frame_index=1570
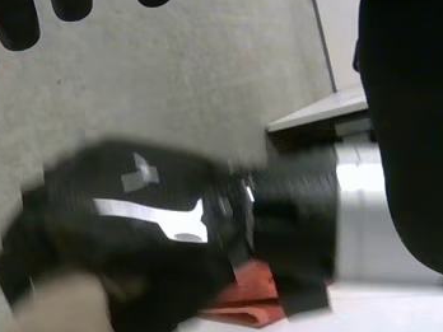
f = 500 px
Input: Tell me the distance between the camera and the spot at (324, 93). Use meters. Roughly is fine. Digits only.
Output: 2.6
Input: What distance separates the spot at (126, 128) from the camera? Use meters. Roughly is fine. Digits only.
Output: 1.1
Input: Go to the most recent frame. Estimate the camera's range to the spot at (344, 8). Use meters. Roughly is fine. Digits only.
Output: 2.6
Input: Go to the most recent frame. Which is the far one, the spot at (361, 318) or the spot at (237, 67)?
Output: spot at (237, 67)
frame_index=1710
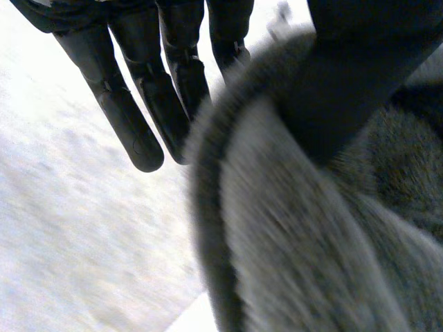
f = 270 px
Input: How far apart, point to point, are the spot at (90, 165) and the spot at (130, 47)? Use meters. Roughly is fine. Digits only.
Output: 0.5
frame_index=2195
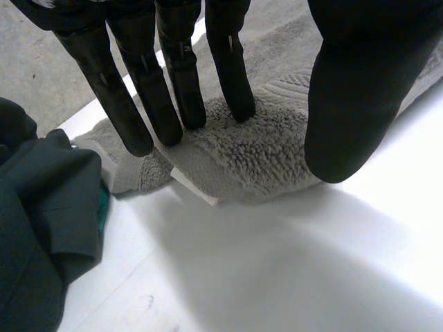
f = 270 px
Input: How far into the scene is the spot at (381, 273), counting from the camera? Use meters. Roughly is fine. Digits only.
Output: 0.1
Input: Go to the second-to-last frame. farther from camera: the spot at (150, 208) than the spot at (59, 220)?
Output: Yes.
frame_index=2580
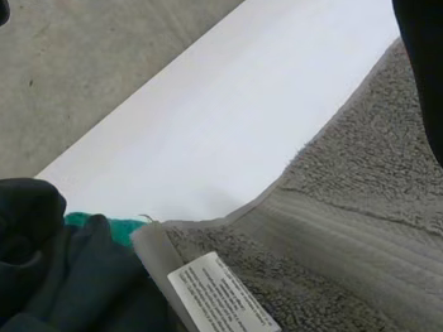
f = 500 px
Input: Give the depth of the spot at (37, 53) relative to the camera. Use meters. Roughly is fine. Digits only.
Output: 0.6
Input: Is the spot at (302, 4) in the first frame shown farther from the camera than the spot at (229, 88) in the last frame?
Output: Yes.
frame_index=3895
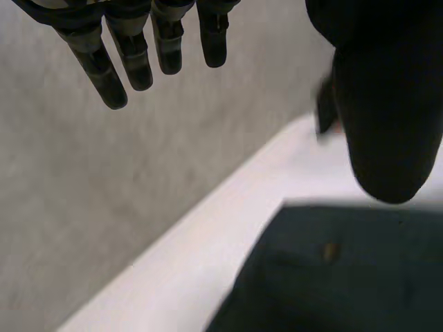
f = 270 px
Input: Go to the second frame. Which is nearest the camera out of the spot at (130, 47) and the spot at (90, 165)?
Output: spot at (130, 47)
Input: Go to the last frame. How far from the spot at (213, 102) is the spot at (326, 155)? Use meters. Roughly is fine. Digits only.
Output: 0.3
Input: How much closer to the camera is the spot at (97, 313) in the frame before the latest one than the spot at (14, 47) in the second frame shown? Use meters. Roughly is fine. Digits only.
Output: 0.3
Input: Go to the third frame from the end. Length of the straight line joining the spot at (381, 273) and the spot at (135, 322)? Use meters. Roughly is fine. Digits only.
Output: 0.1
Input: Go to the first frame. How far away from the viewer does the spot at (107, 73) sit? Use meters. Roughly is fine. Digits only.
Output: 1.0
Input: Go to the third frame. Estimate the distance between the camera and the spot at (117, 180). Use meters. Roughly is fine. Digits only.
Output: 0.2
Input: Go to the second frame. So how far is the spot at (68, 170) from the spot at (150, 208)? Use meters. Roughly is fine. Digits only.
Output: 0.2
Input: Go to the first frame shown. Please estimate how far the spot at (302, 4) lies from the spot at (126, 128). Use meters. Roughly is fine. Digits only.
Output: 1.7
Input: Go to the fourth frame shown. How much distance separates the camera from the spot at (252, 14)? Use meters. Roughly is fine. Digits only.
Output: 0.6
